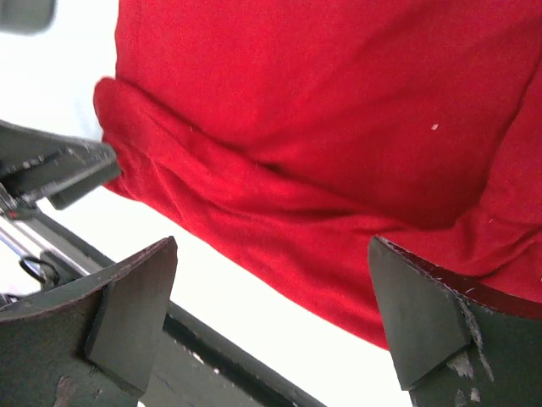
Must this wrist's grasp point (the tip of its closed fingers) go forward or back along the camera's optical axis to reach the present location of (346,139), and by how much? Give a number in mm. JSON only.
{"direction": "forward", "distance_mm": 68}

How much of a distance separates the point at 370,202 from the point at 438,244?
0.048 m

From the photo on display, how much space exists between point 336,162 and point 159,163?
0.168 metres

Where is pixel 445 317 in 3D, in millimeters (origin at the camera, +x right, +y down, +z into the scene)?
(43, 28, 82)

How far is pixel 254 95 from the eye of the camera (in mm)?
254

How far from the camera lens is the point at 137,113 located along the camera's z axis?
313 mm

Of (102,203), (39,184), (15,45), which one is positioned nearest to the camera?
(39,184)

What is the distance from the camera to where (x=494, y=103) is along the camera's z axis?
173 millimetres

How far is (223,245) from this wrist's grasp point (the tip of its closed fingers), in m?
0.135

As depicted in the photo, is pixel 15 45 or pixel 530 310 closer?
pixel 530 310

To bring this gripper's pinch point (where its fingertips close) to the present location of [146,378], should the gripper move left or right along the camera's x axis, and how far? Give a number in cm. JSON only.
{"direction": "left", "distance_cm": 4.3}

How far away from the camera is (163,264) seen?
0.427 ft

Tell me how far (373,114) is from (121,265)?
16.7cm

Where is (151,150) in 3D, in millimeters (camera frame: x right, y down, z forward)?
(-113, -50, 302)

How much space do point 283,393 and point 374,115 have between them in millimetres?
250

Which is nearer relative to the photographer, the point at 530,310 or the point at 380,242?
the point at 530,310

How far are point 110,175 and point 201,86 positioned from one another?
0.149 metres

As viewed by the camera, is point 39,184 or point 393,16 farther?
point 39,184

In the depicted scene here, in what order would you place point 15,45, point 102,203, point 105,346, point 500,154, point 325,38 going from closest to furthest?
point 105,346 → point 500,154 → point 325,38 → point 102,203 → point 15,45

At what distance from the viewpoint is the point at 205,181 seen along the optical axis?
0.893 ft

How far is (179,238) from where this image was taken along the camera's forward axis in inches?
13.06

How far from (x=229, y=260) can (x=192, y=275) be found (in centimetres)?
5.4

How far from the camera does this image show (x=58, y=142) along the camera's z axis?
10.32 inches

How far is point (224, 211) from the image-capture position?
277 mm

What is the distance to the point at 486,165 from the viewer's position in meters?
0.177

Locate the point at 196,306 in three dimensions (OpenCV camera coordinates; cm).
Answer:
(-7.9, 10.1, 33.3)

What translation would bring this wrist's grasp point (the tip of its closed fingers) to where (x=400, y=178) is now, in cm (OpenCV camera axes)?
(7.9, -3.4, 5.5)
